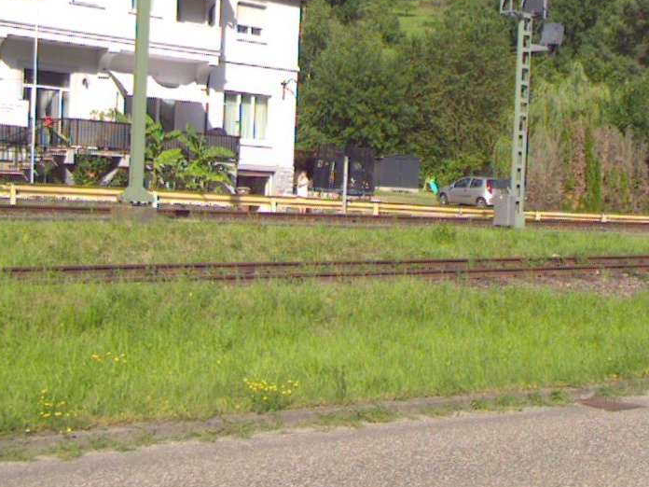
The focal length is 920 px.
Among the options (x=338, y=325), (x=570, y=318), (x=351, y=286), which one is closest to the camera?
(x=338, y=325)

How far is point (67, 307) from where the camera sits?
30.0 ft

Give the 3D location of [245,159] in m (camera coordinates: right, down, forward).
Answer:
(-3.33, -3.41, 38.21)

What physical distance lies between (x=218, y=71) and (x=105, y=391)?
31.6 metres

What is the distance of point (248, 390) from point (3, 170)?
23.4 meters

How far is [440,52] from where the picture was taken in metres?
61.8

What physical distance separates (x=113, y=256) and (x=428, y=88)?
162 feet

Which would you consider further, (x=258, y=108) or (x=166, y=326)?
(x=258, y=108)

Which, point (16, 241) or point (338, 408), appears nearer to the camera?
point (338, 408)

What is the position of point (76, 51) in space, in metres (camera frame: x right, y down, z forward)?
(-9.20, -6.85, 33.43)

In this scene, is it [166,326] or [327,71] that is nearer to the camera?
[166,326]

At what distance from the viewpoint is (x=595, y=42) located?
75523 millimetres

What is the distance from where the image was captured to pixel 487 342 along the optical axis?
383 inches

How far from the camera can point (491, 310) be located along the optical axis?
1235 centimetres

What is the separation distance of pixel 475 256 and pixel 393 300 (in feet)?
17.4

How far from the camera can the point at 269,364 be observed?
769 cm

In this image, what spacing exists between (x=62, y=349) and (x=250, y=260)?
5.90 meters

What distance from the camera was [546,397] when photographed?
8.33 metres

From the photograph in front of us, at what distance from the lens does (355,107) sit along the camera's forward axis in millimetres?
55592

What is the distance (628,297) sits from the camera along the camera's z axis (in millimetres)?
14237

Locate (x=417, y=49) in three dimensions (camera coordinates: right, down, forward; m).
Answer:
(6.11, -12.46, 62.08)

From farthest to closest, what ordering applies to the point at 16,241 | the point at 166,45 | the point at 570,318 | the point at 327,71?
the point at 327,71, the point at 166,45, the point at 16,241, the point at 570,318

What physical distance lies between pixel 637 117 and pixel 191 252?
3726cm
